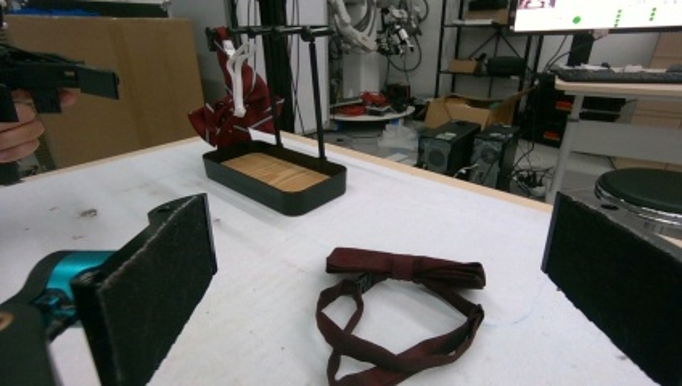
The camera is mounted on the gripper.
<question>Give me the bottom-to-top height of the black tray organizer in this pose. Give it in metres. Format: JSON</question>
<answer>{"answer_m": 0.032}</answer>
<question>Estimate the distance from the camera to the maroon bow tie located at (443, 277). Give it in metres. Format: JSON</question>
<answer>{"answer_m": 0.250}</answer>
